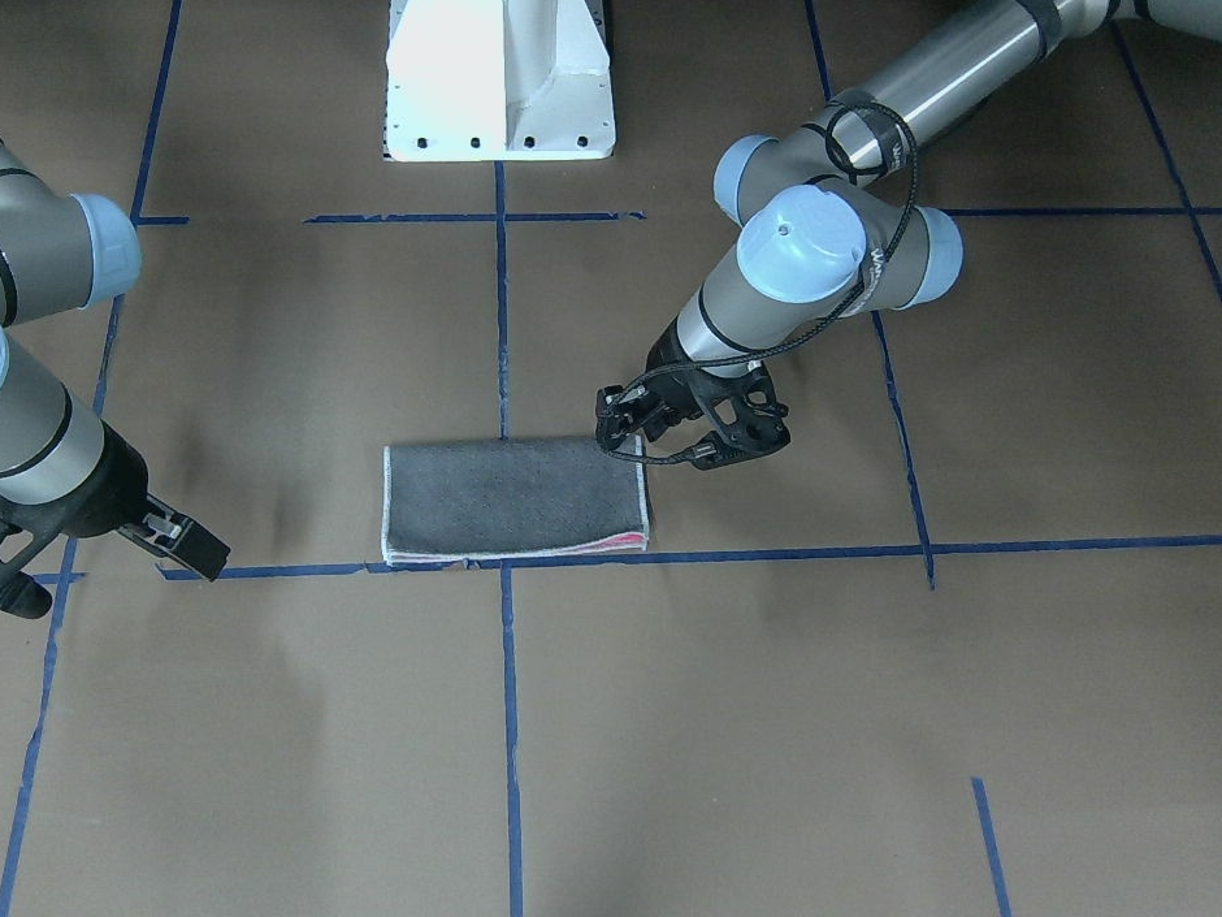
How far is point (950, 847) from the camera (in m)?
0.744
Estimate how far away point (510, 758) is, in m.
0.765
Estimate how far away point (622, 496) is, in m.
0.854
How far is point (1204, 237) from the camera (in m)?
1.027
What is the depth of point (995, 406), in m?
0.924
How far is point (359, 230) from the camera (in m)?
0.977
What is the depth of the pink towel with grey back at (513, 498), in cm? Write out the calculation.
Edge pixels: (381, 504), (645, 493)
Actual size ≈ 24.9 cm
Size in pixels = √((645 - 381)² + (504 - 493)²) = 264 px
Focal length ≈ 900 px
Distance from the camera = focal length × actual size / size in pixels = 900 × 24.9 / 264 = 84.9 cm
